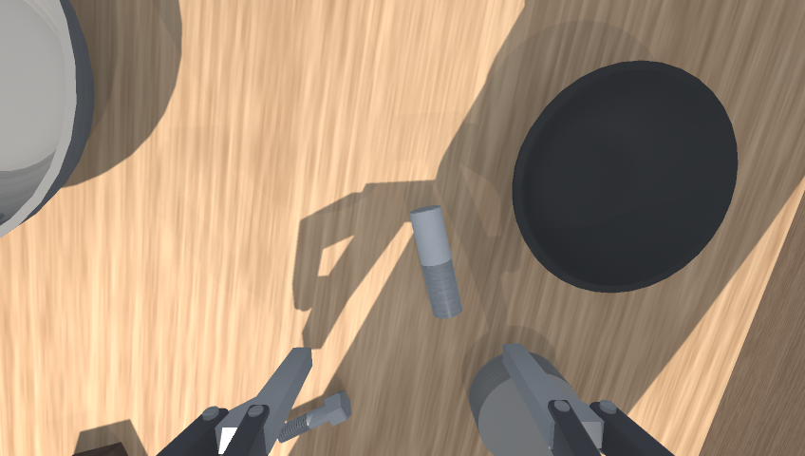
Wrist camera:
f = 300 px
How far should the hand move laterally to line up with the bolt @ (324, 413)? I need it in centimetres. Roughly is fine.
That's 4cm to the left.

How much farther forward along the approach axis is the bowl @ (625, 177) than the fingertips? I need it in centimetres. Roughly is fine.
The bowl @ (625, 177): 1cm.

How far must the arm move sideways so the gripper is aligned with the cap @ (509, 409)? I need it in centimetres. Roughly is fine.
5cm to the right, approximately.

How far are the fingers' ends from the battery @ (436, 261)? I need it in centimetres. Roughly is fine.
Around 5cm to the battery @ (436, 261).

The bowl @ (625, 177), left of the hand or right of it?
Right, I think.

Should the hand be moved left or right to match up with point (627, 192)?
Right, I think.

